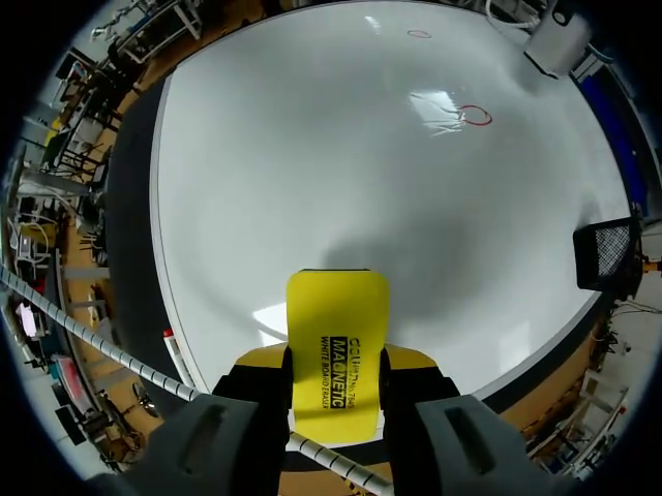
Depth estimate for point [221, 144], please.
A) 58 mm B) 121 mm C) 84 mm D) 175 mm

D

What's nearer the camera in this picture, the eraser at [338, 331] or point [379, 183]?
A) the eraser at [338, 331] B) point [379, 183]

A

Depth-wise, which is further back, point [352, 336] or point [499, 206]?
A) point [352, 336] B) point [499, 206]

B

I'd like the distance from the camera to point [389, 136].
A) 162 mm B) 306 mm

A

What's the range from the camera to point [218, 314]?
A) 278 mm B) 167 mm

B

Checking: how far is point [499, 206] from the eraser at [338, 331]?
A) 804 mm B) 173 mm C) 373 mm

B

